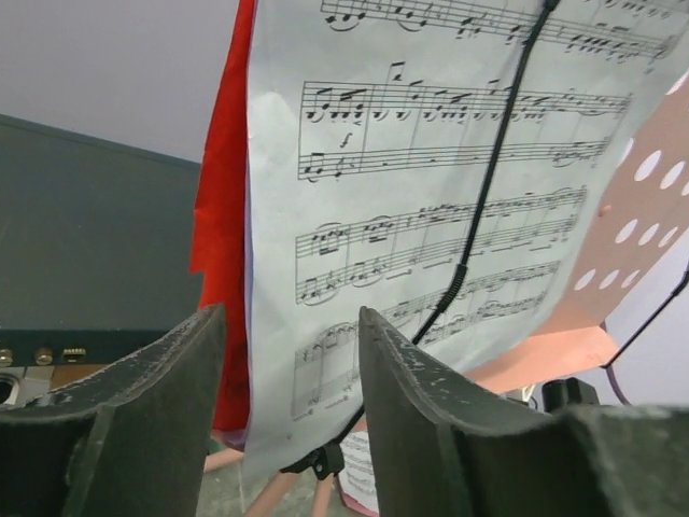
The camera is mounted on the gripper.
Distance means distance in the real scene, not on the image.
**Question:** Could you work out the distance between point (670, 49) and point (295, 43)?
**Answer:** 18.0 cm

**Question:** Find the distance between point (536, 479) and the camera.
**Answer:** 4.0 cm

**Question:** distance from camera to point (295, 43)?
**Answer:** 11.2 cm

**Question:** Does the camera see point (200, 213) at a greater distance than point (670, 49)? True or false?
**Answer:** False

